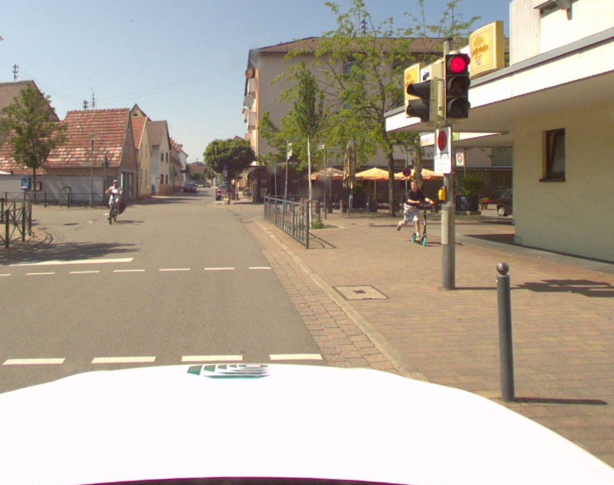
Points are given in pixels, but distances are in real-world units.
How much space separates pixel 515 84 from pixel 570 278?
291 cm

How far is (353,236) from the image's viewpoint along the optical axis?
42.5 feet

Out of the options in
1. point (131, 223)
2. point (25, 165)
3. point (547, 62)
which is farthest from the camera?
point (25, 165)

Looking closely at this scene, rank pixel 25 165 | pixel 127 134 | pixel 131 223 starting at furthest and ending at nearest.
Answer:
pixel 127 134
pixel 25 165
pixel 131 223

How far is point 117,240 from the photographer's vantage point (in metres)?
12.9

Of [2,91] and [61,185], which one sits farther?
[2,91]

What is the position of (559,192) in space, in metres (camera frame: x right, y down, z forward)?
(4.66, -1.02, 10.46)

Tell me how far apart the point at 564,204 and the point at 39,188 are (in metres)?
31.7

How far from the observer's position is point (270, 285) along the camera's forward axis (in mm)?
7102

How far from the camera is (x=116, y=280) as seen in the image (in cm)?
718

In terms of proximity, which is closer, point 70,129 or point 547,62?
point 547,62

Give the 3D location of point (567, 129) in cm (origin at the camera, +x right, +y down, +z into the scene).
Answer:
(473, -216, 1011)

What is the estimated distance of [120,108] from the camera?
37984 millimetres

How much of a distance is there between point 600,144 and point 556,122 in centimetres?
111

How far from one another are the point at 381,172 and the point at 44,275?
29.1 meters

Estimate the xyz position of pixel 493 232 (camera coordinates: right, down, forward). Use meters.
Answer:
(4.57, -0.34, 13.88)

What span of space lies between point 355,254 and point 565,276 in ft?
11.2

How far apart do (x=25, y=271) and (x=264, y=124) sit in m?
28.8

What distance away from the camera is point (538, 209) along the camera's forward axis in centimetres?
1111

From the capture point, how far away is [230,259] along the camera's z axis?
30.4 ft

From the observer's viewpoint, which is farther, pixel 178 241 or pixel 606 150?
pixel 178 241

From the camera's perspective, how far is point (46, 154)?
30100 millimetres

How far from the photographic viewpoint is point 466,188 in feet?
76.7
